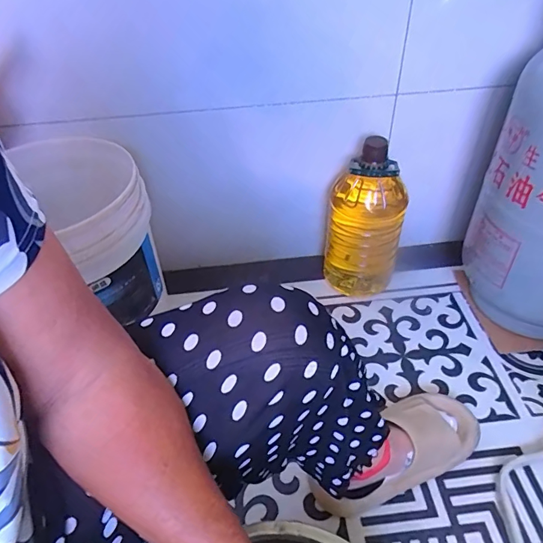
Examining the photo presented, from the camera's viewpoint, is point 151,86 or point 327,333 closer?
point 327,333

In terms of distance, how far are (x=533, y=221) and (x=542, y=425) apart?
36.0cm

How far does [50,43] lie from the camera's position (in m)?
0.932

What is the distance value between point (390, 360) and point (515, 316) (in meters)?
0.258

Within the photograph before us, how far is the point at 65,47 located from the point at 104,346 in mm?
892

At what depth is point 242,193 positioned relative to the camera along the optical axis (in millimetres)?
1059

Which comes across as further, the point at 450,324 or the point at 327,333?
the point at 450,324

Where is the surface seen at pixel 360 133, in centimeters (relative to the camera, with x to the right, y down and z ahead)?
(17.5, -27.2, 84.7)

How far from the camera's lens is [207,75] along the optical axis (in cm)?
89.6

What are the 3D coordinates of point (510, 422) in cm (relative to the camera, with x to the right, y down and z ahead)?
(42.1, 26.6, 75.9)

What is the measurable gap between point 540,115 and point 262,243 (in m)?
0.657

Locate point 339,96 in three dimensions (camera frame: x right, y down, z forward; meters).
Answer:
(0.126, -0.325, 0.799)

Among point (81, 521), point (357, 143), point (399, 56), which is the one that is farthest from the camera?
point (357, 143)

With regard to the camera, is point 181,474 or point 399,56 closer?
point 181,474

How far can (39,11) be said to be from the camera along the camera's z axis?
90.4 centimetres

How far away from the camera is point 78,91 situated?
964mm

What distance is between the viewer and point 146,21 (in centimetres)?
90.4

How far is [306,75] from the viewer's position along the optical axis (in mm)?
809

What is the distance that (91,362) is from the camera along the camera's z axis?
30.0 centimetres

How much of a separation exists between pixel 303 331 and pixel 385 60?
59.5 centimetres

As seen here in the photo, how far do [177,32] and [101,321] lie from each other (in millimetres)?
790

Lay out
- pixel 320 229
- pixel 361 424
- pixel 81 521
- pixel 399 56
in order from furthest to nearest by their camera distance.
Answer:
1. pixel 320 229
2. pixel 399 56
3. pixel 361 424
4. pixel 81 521

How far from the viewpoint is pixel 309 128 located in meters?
0.878
